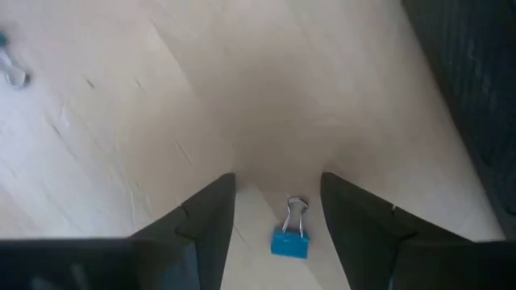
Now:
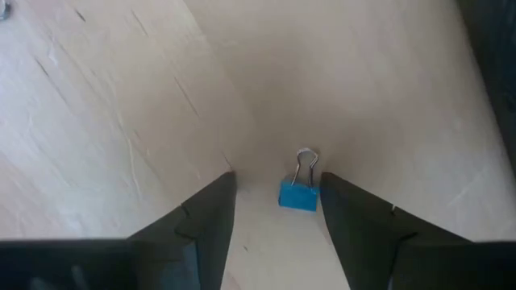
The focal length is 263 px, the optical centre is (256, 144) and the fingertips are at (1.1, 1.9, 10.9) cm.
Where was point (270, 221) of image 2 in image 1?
[262, 267]
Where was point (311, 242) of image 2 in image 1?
[303, 285]
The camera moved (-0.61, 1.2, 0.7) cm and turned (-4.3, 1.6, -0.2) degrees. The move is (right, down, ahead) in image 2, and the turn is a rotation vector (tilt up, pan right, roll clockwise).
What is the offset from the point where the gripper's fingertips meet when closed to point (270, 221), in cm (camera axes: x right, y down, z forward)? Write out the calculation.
Same point in image 1: (262, 267)
Lens distortion: small
Corrected for the turn = (262, 267) rotated by (4.3, -1.6, 0.2) degrees = (254, 244)
Shift in y = 244 - 221 = 23 px
Pixels from centre = 244 - 144 = 100 px
Depth = (focal length * move down - pixels from centre * move ahead) / shift = (263 * 1.2 - 100 * 0.7) / 23 = (315.6 - 70) / 23 = 245.6 / 23 = 10.7 cm
Right of the camera = (x - centre x) * depth / focal length = (270 - 256) * 10.7 / 263 = 0.6 cm
Down from the camera = (y - centre y) * depth / focal length = (221 - 144) * 10.7 / 263 = 3.1 cm
From the fingertips = (right, down, depth) - fingertips = (0.6, 3.1, 10.7) - (1.1, 1.9, 10.9) = (-0.5, 1.2, -0.2) cm
Between the fingers? maybe
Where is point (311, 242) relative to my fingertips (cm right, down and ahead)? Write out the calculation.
Same point in image 1: (303, 285)
Lens distortion: small
Corrected for the turn = (303, 285) rotated by (4.3, -1.6, 0.2) degrees = (293, 260)
Shift in x = 293 - 311 = -18 px
Pixels from centre = 293 - 256 = 37 px
Depth = (focal length * move right - pixels from centre * move ahead) / shift = (263 * (-0.61) - 37 * 0.7) / (-18) = (-160.43 - 25.9) / (-18) = -186.33 / (-18) = 10.4 cm
Right of the camera = (x - centre x) * depth / focal length = (311 - 256) * 10.4 / 263 = 2.2 cm
Down from the camera = (y - centre y) * depth / focal length = (242 - 144) * 10.4 / 263 = 3.9 cm
From the fingertips = (right, down, depth) - fingertips = (2.2, 3.9, 10.4) - (1.1, 1.9, 10.9) = (1.1, 2.0, -0.5) cm
Between the fingers? maybe
